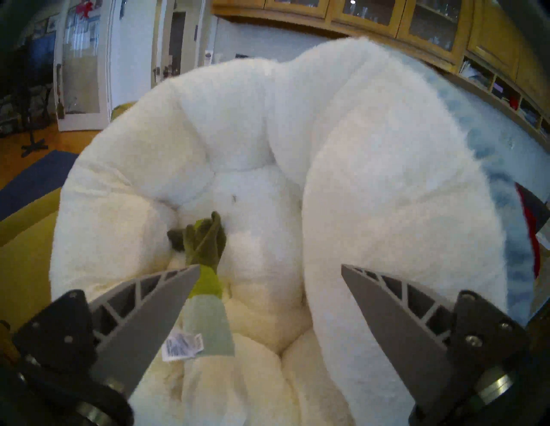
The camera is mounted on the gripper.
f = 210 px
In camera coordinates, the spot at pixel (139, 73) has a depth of 2.59 meters.
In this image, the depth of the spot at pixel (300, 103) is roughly 0.21 meters.
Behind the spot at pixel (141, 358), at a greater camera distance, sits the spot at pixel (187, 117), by 0.20 meters.
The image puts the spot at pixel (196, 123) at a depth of 0.26 meters.
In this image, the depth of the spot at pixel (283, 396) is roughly 0.17 meters.
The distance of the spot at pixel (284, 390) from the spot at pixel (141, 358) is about 0.18 meters.
